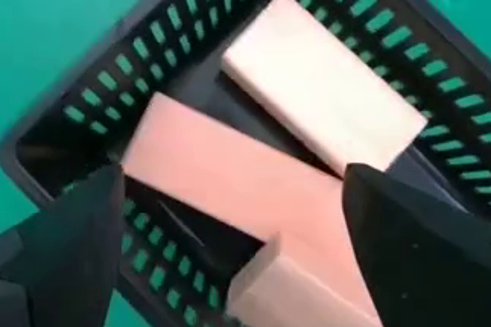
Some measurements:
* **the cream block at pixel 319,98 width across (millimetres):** 31
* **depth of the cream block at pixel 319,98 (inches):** 6.0
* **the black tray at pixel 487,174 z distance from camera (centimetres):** 15.7
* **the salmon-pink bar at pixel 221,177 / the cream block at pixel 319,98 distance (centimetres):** 4.0
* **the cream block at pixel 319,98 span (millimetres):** 60
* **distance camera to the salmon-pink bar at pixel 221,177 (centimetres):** 16.0
